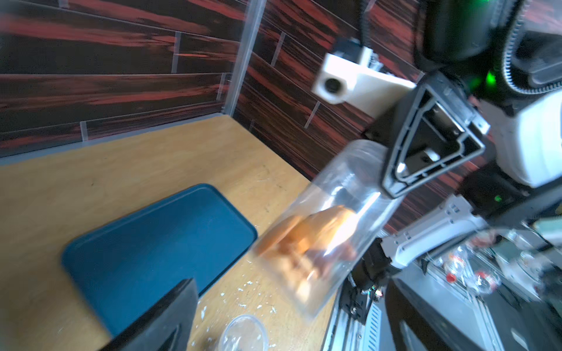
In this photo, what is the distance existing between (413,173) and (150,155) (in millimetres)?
623

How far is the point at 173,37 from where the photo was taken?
524 mm

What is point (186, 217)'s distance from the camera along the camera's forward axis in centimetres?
46.9

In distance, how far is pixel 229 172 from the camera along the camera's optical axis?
64.1cm

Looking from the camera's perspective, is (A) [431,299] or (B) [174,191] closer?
(B) [174,191]

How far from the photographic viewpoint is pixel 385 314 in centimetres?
52.7

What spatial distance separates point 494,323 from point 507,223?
0.665 meters

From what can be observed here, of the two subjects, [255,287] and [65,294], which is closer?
[65,294]

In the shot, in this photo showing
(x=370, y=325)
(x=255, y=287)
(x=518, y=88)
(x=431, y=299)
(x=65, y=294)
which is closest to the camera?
(x=518, y=88)

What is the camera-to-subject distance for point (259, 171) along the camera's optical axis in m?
0.712

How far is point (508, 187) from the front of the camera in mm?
343

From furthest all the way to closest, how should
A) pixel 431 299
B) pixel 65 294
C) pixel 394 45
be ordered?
pixel 431 299
pixel 394 45
pixel 65 294

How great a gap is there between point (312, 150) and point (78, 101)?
681 mm

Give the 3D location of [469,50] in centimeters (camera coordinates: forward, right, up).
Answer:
(16.5, 15.2, 10.0)

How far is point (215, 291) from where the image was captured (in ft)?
1.291

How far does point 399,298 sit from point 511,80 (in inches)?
8.39

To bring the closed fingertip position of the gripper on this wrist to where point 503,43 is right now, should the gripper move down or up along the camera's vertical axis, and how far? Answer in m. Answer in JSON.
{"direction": "up", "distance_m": 0.152}

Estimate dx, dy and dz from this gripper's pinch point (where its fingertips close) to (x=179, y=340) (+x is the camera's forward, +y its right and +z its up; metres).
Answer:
(-0.015, -0.044, -0.012)

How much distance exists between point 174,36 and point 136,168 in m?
0.342

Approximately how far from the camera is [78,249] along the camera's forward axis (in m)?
0.341

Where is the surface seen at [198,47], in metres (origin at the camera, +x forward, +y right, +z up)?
(0.604, -0.277, 0.374)

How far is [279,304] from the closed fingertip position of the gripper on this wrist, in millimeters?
398

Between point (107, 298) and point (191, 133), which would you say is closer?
point (107, 298)

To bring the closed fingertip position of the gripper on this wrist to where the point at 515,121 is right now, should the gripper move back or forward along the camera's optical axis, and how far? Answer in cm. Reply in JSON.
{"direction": "forward", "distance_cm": 14.8}

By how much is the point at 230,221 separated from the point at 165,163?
0.243 metres

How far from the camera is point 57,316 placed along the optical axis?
28.3 cm

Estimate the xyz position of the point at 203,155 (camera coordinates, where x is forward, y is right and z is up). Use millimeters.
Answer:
(641, -275, 68)
